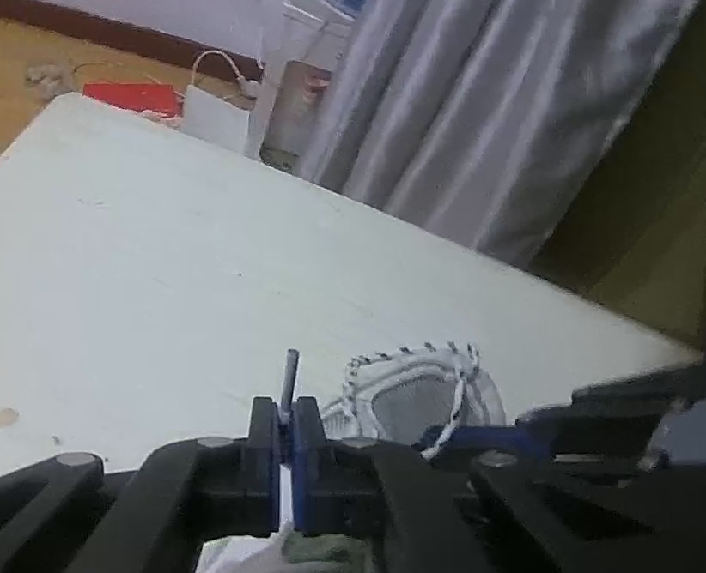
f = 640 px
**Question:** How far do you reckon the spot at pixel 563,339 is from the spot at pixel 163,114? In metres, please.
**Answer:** 0.999 m

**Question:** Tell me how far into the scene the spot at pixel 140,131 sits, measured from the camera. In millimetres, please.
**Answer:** 375 mm

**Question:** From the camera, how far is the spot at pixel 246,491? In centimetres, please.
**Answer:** 9.6 cm

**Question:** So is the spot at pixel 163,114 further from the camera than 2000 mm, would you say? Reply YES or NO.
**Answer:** NO

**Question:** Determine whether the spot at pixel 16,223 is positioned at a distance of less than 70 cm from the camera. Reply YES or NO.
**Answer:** YES

